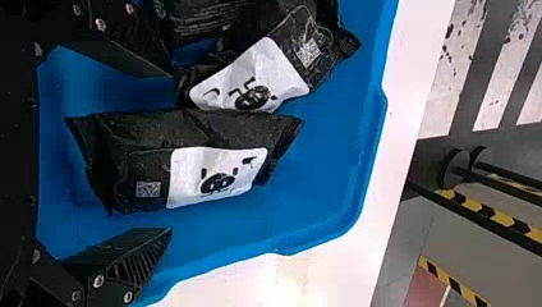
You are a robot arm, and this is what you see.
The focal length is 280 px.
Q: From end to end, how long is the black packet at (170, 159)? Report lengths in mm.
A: 122 millimetres
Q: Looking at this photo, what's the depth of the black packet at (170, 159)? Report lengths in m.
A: 0.166 metres
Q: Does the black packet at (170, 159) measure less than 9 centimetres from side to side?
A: yes
